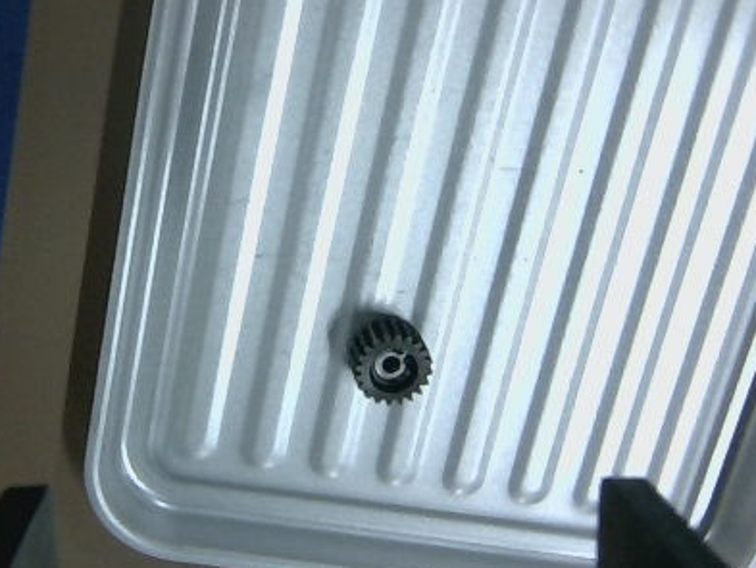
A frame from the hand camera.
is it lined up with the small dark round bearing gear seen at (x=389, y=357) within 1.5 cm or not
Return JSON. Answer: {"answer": false}
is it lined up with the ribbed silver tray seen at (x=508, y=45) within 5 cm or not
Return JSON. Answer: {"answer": false}
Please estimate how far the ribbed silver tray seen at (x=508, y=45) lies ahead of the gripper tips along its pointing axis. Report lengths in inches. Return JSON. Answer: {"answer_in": 3.3}
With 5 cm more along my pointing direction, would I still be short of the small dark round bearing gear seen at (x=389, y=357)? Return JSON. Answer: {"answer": true}
